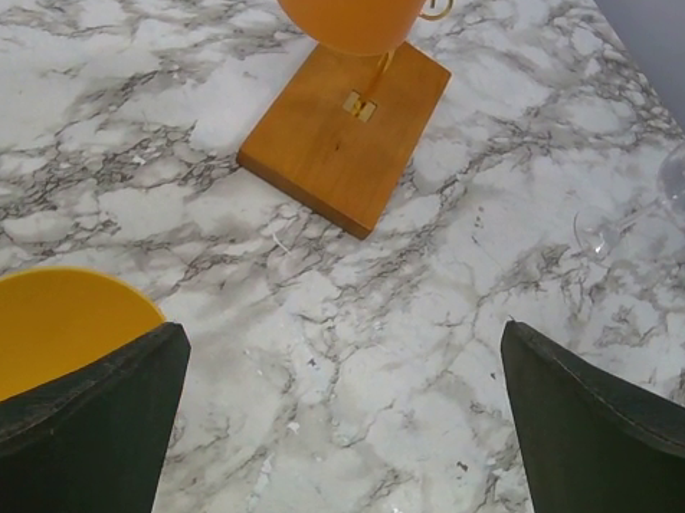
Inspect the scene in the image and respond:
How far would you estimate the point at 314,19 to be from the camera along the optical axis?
0.279 meters

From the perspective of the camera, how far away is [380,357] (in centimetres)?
42.5

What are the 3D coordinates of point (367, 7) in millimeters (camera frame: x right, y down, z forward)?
(12, -120, 271)

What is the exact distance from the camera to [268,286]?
16.38 inches

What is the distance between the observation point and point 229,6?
51.1 cm

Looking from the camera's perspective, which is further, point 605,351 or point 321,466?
point 605,351

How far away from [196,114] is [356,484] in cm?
30.5

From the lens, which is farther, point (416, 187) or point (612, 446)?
point (416, 187)

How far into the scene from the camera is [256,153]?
0.435m

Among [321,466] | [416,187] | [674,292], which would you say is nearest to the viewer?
[321,466]

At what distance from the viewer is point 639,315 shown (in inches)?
21.25

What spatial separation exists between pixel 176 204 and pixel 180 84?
0.110m

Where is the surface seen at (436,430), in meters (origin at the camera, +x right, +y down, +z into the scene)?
(0.071, 0.130, 0.417)

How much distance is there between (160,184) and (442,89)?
278 mm

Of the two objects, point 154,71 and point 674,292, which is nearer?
point 154,71

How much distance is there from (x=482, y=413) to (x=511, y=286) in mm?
121

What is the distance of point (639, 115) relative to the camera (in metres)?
0.677

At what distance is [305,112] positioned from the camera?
1.531 feet

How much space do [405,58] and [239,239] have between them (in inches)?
9.79

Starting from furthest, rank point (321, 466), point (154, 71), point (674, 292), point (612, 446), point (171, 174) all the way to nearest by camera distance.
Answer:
1. point (674, 292)
2. point (154, 71)
3. point (171, 174)
4. point (321, 466)
5. point (612, 446)

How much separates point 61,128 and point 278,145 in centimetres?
15.4

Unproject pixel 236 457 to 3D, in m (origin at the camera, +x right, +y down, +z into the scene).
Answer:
(-0.067, 0.129, 0.362)

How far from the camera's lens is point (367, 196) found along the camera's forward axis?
17.90 inches
